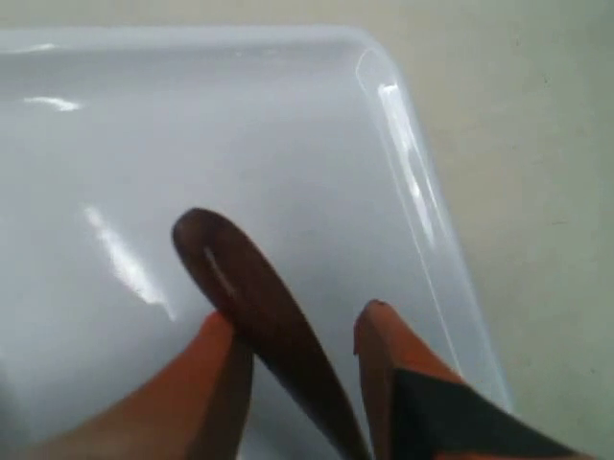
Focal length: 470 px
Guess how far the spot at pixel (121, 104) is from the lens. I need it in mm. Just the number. 142
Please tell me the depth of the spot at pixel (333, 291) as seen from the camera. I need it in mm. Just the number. 175
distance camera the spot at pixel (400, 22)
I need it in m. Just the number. 0.233
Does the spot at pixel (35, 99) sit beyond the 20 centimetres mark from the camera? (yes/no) No
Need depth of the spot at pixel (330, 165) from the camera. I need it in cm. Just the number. 18.6
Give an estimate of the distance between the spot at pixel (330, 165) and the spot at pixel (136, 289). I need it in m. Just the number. 0.087
